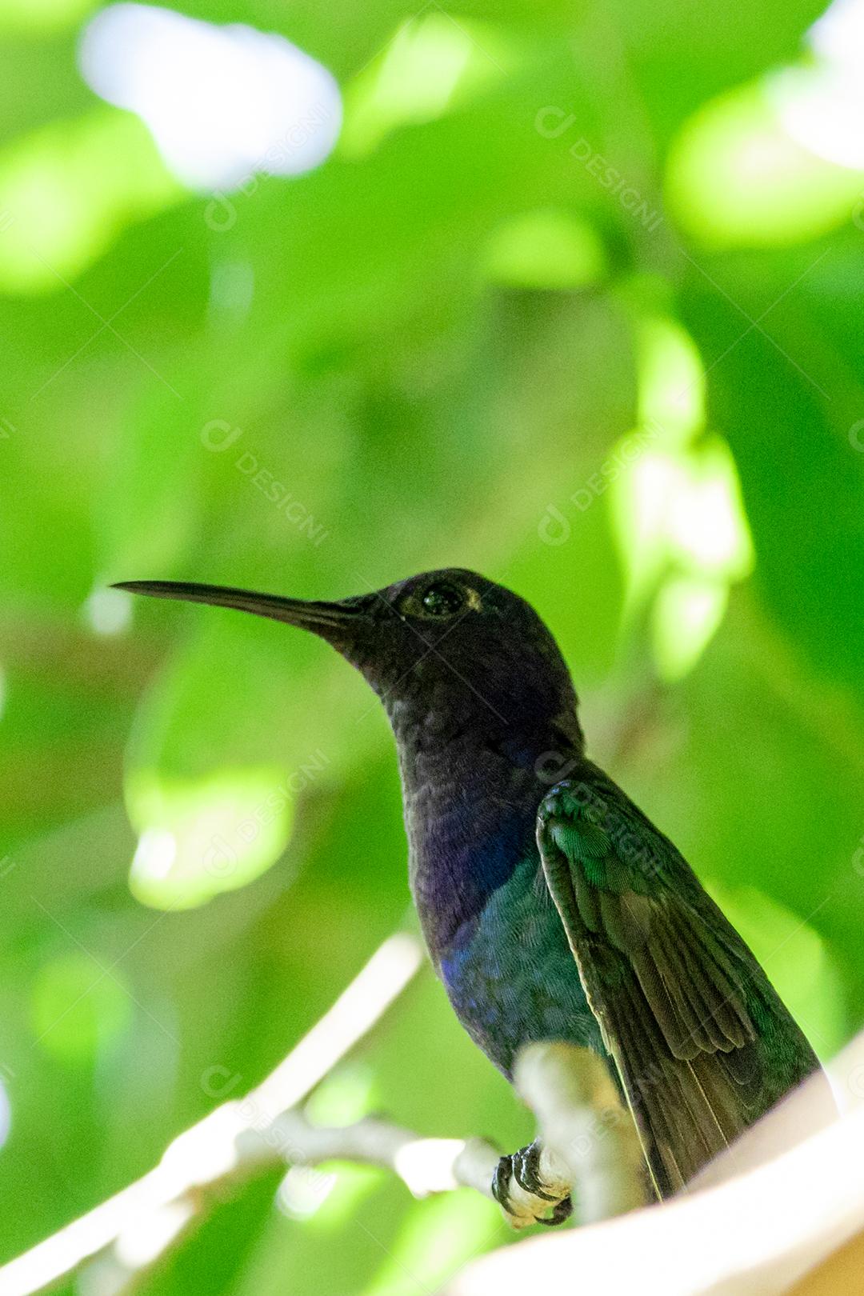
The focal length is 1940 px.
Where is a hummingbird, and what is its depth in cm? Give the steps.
Position in the image: (548, 874)
Endpoints: (367, 594), (730, 1143)
Apparent size = sqrt((730 - 367)**2 + (1143 - 594)**2) = 658 px
True size ~ 5.8 cm
Distance = focal length * true size / apparent size = 1940 * 5.8 / 658 = 17.1 cm
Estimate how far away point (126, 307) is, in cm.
19.8
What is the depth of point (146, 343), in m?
0.203
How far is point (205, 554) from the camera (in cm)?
19.8
